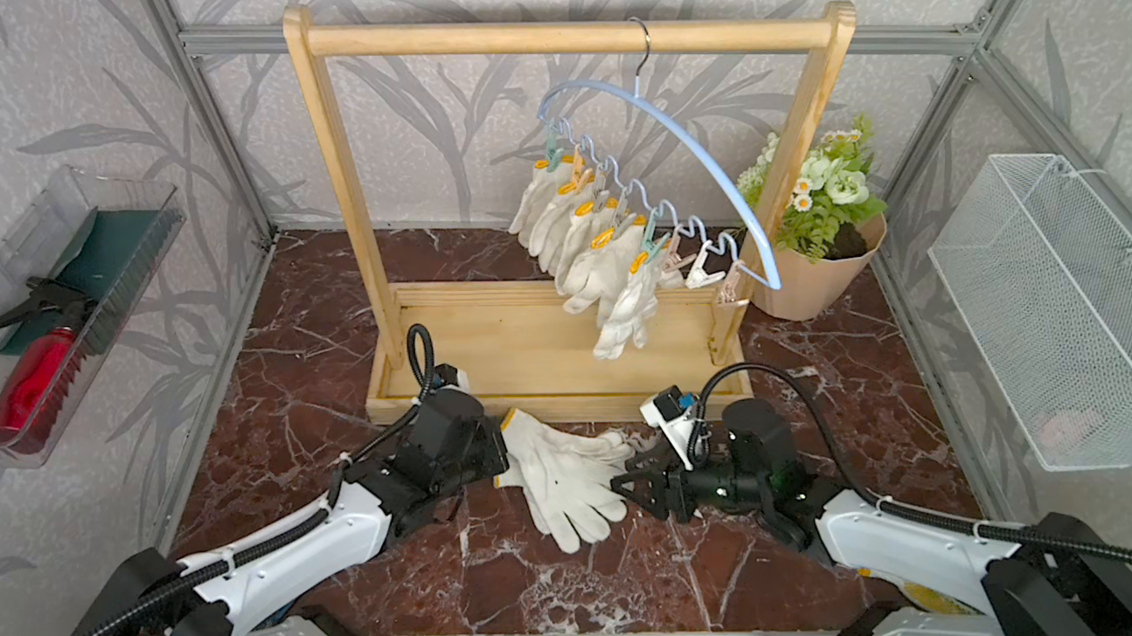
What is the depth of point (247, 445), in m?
0.949
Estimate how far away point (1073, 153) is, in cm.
80.0
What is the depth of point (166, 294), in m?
0.972
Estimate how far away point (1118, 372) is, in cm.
61.8
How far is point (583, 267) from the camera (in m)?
0.889
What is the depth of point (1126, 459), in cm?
71.5
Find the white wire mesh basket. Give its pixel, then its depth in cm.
(1105, 369), 62.9 cm
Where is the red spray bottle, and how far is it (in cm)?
(24, 411), 57.1 cm
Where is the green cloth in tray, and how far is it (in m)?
(99, 266), 0.738 m
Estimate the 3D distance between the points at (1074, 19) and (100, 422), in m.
1.361
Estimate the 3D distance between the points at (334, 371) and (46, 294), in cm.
43.2
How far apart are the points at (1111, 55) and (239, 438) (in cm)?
125.8
